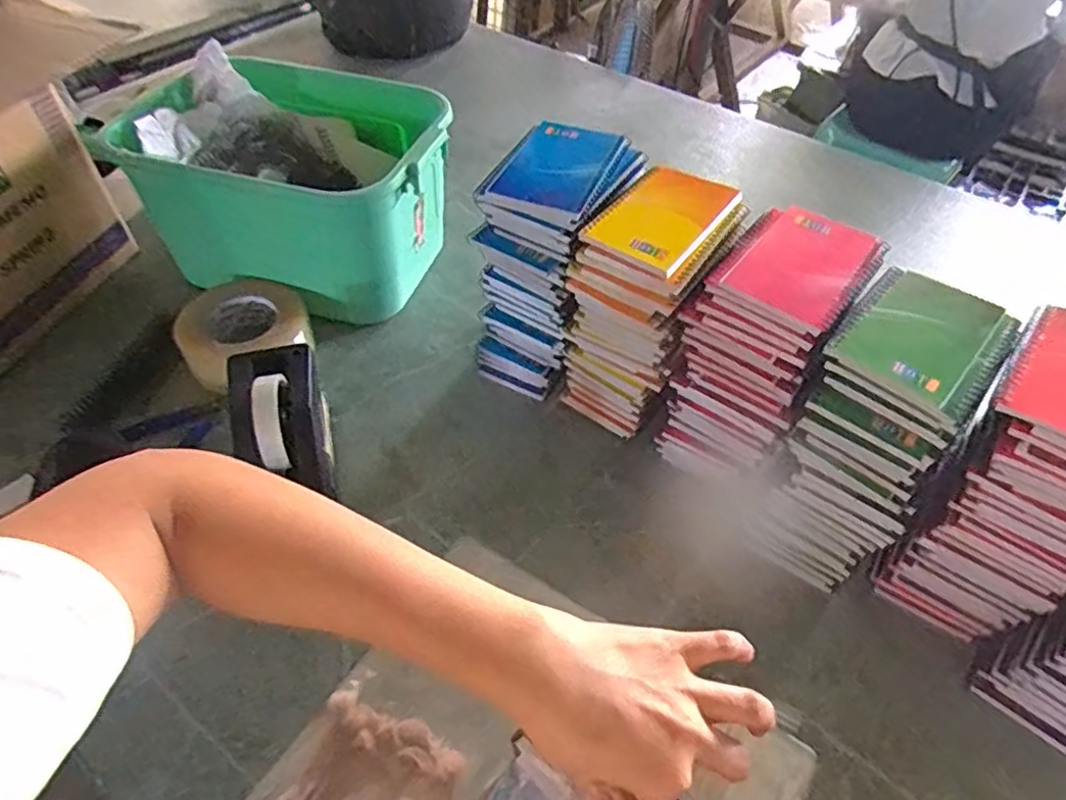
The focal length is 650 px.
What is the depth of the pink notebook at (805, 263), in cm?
50.0
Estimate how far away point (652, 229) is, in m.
0.526
